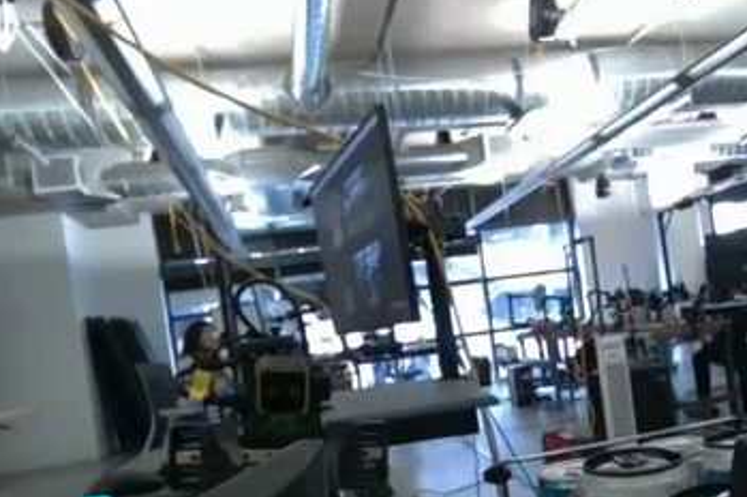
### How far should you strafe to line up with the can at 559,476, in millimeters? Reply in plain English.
To be in line with the can at 559,476, the fingertips should slide 46mm right.

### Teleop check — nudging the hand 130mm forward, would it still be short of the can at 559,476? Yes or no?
Yes.

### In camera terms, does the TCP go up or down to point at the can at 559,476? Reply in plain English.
Per the wrist feed, pointing the jaws at the can at 559,476 needs a move down.

